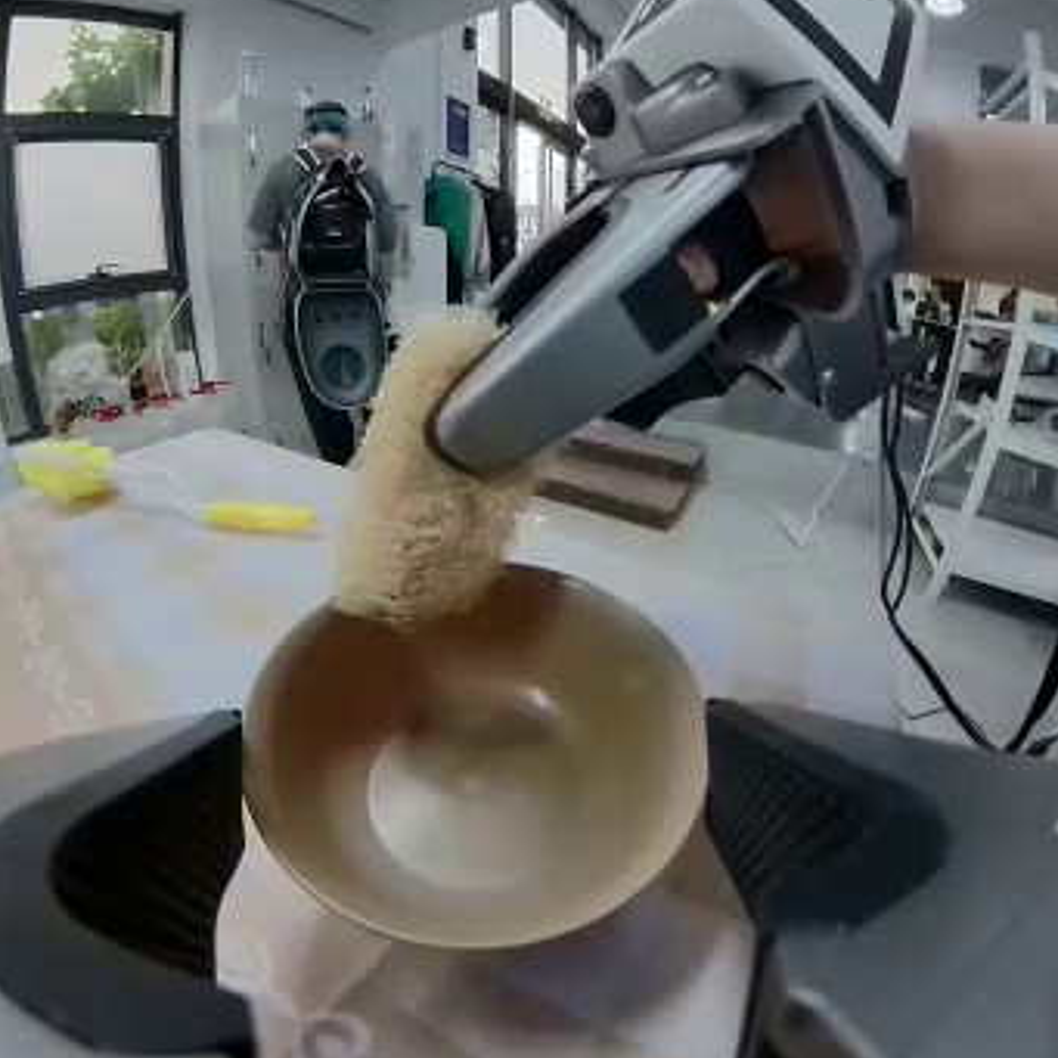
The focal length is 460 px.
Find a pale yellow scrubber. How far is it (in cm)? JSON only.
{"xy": [423, 544], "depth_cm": 12.9}
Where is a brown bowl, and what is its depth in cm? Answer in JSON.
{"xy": [494, 774], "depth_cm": 13.4}
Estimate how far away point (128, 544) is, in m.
0.253
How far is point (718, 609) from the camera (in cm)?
20.8
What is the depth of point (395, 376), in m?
0.127
